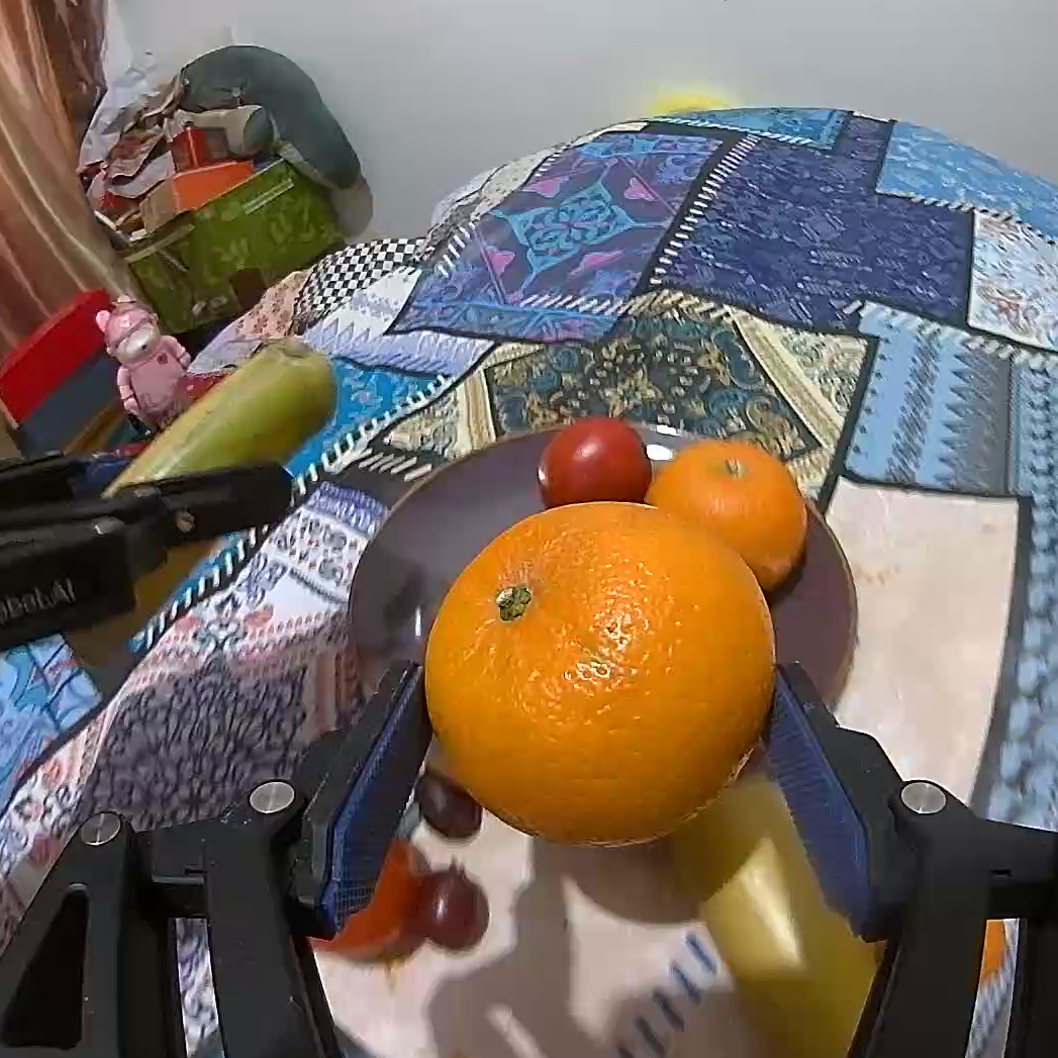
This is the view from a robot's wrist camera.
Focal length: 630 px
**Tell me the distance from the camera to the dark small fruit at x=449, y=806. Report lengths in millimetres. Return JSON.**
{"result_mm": 179}

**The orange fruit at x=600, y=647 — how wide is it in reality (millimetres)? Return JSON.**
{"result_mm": 60}

